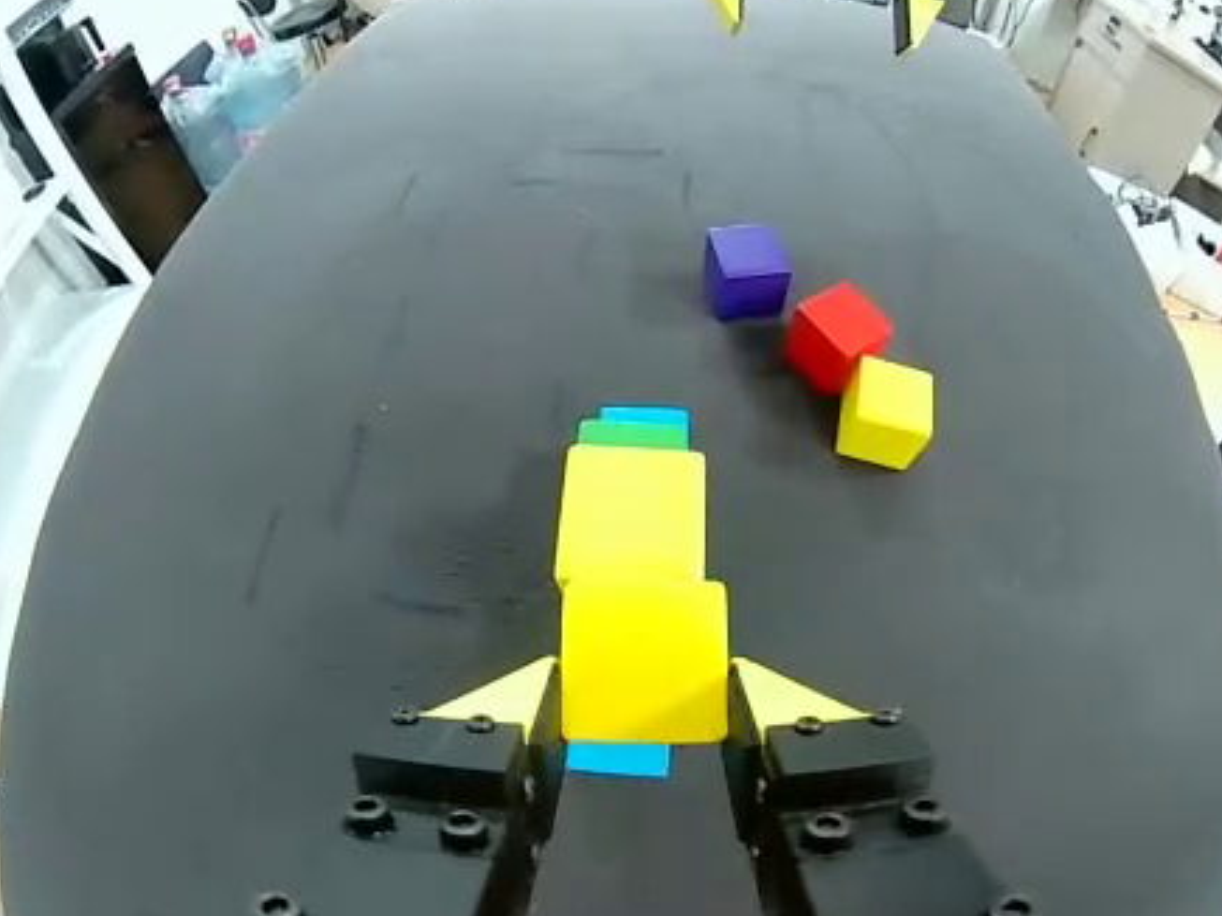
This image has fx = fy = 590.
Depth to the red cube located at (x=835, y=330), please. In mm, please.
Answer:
221 millimetres
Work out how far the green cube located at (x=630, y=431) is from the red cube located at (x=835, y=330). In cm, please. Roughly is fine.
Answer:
10 centimetres
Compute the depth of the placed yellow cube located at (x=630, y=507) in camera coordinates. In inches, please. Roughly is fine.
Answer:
5 inches
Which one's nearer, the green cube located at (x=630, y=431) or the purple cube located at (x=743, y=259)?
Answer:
The green cube
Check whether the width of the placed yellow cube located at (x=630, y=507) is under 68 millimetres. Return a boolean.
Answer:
True
